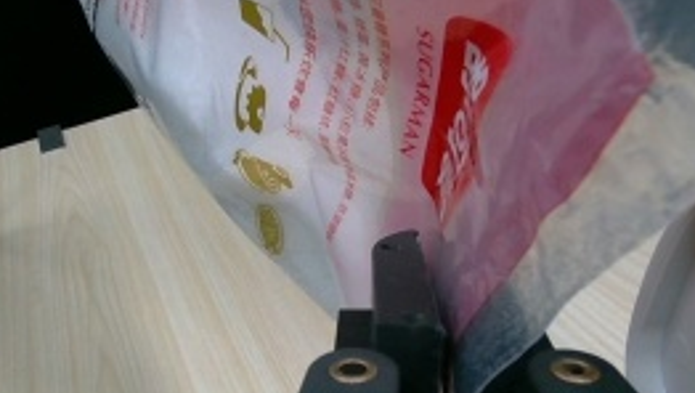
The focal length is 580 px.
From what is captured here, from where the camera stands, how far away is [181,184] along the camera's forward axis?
0.460 metres

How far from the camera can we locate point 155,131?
0.537 meters

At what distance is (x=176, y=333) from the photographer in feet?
1.084

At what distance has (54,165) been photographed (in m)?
0.508

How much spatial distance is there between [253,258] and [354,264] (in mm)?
233

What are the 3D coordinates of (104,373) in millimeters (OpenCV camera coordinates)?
(-131, 96, 313)

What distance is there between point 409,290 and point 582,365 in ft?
0.089

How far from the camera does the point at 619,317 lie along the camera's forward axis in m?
0.298

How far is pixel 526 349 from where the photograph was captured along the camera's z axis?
0.237 feet

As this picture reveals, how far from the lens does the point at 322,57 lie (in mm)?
133

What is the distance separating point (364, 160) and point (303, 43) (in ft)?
0.103

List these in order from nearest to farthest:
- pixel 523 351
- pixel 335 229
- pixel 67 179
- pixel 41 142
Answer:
pixel 523 351 → pixel 335 229 → pixel 67 179 → pixel 41 142

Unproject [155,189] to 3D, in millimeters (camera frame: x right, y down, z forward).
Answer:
(-148, -4, 458)

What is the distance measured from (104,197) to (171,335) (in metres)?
0.173

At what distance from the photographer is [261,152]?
171 millimetres

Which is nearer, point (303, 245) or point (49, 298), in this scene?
point (303, 245)

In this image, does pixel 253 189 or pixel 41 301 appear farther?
pixel 41 301

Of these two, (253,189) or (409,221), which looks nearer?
(409,221)

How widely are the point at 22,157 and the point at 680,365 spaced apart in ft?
1.782

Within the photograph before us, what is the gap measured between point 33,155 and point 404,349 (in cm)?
53.5

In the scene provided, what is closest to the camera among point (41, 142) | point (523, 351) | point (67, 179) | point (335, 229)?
point (523, 351)

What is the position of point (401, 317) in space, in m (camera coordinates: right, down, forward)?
(0.008, 0.017, 0.079)

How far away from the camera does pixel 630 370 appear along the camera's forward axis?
14.2 centimetres
